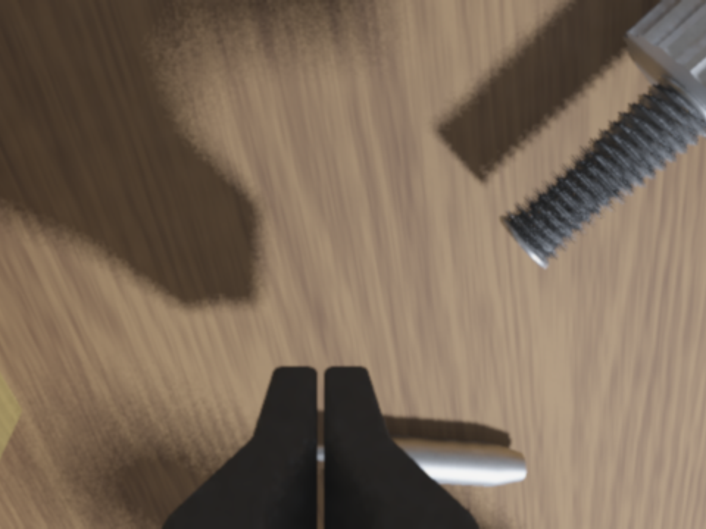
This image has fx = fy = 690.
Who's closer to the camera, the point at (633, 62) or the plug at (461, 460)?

point at (633, 62)

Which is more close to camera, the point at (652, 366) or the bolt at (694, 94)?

bolt at (694, 94)

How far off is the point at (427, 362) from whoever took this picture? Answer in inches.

5.7

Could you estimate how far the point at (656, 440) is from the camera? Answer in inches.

6.4

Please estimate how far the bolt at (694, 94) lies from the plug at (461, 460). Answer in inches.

3.4

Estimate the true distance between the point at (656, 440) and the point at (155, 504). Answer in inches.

4.6

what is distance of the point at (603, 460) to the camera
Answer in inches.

6.5

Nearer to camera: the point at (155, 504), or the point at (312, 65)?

point at (312, 65)

